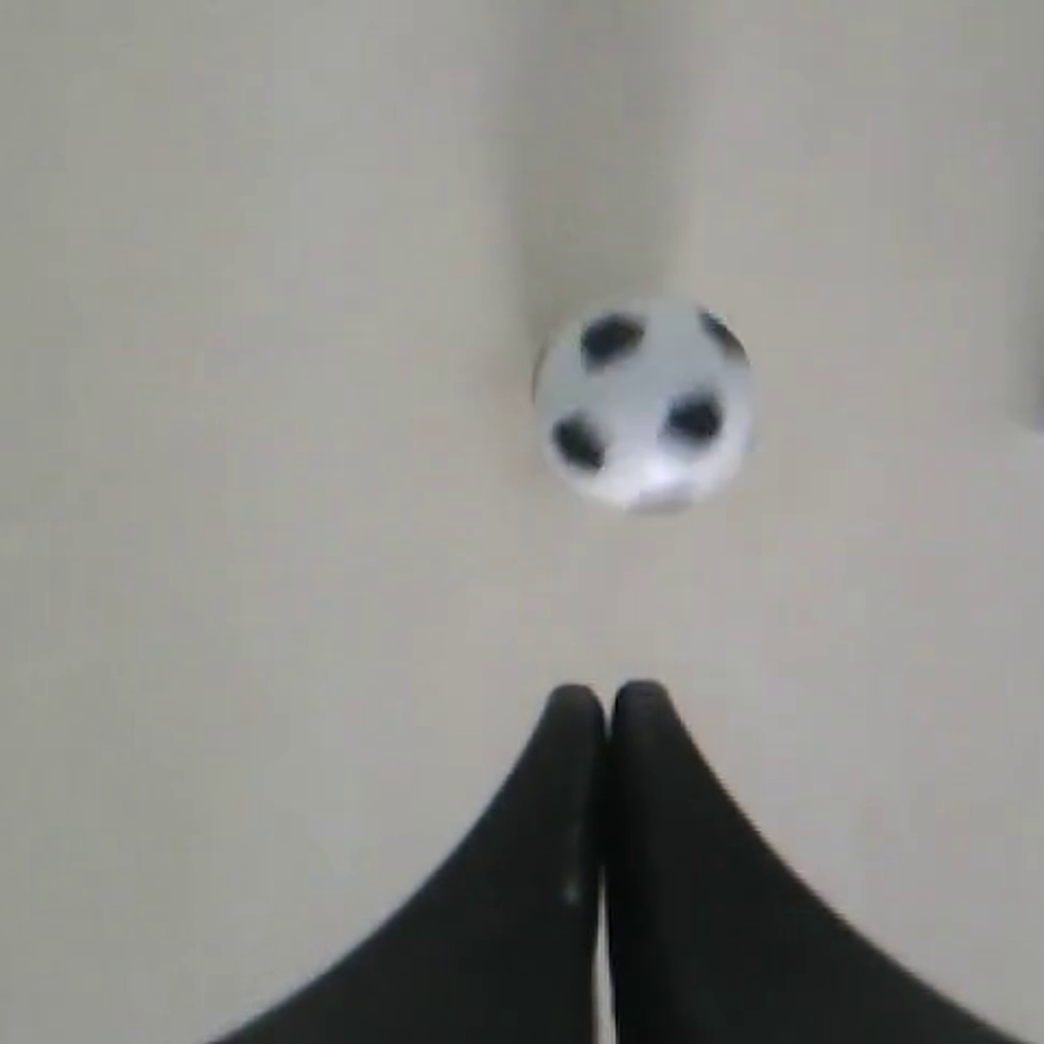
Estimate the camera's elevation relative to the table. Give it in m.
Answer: around 0.160 metres
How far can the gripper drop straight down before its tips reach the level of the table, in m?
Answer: around 0.059 metres
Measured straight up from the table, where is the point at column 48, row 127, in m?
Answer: around 0.000 metres
